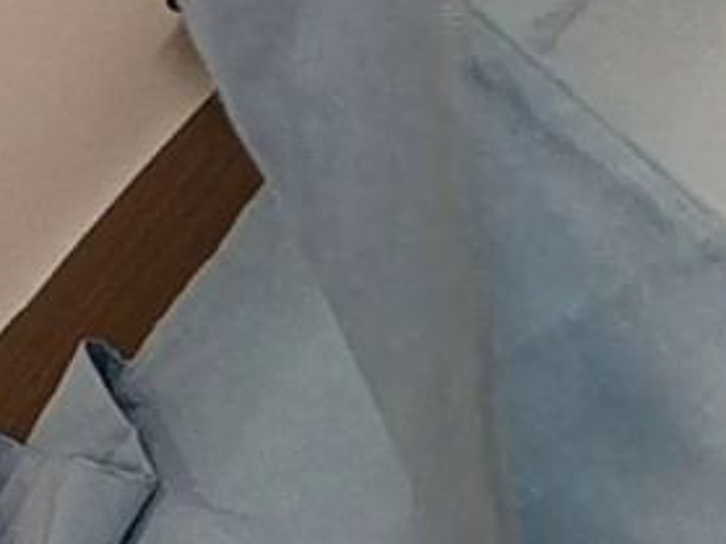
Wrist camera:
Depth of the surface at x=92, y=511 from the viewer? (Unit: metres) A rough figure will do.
Close to 0.30 metres.
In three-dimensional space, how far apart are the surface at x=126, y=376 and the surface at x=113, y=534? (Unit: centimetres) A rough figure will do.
About 9 centimetres, straight-line.
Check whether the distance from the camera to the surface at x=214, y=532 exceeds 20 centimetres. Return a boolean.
True
